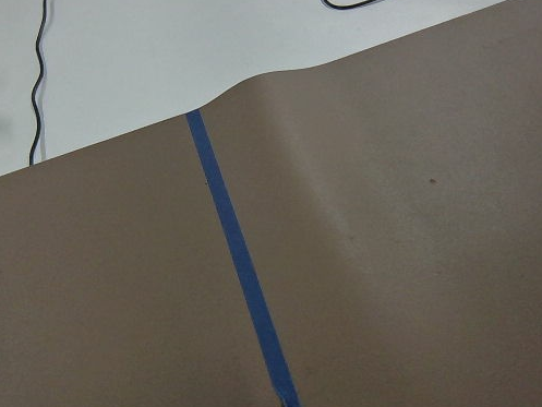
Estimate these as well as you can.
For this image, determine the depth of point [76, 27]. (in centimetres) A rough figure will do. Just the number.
58
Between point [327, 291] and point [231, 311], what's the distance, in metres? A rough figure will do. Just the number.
0.05
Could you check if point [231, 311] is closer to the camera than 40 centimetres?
Yes.
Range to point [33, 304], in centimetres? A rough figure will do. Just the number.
30
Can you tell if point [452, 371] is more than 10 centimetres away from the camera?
Yes.
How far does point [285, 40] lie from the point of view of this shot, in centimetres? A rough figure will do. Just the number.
53
